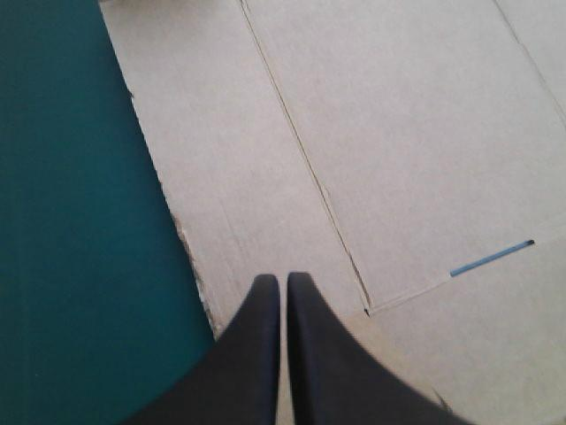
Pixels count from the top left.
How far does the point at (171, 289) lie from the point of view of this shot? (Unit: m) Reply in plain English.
The range from the camera to the point at (171, 289) is 0.284 m.

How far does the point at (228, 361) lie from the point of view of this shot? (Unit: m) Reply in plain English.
The range from the camera to the point at (228, 361) is 0.076 m.

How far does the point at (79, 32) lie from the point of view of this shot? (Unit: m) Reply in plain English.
The range from the camera to the point at (79, 32) is 0.314 m.

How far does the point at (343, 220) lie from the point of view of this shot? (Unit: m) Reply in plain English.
The range from the camera to the point at (343, 220) is 0.290 m.

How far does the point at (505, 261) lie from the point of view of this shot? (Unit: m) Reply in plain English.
The range from the camera to the point at (505, 261) is 0.286 m.

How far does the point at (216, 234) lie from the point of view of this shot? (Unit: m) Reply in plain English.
The range from the camera to the point at (216, 234) is 0.289 m.

